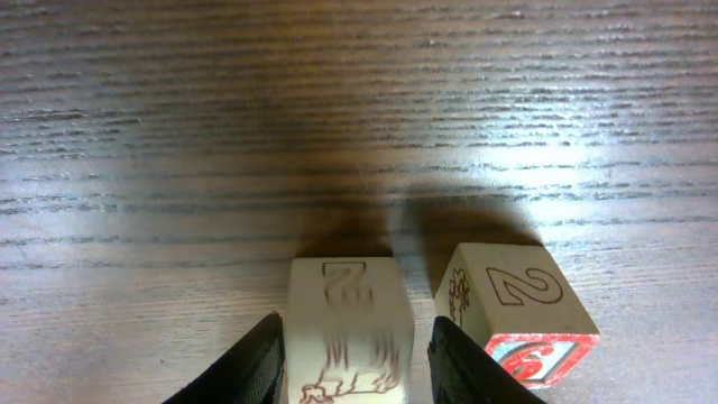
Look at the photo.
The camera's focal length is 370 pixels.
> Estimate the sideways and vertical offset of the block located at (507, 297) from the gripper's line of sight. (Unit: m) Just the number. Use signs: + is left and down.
(-0.040, -0.009)
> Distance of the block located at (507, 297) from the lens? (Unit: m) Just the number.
0.094
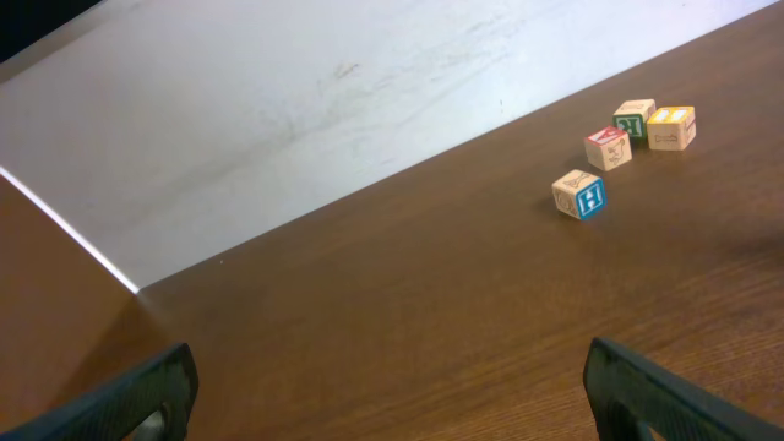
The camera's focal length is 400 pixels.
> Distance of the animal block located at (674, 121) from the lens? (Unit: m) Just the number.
0.364
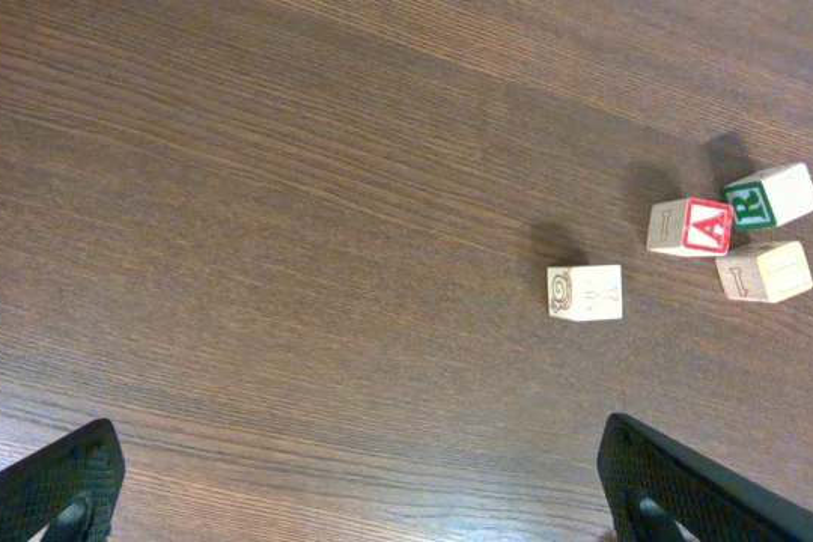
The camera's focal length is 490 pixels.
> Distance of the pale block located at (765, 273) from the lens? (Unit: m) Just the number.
0.286
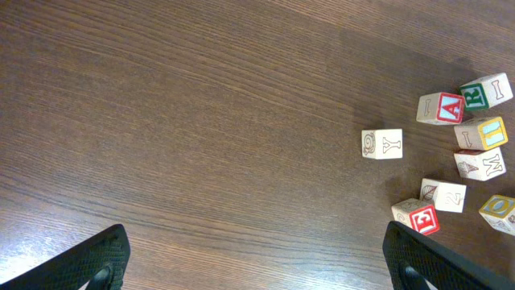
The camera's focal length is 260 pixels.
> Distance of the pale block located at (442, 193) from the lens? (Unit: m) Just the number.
0.280
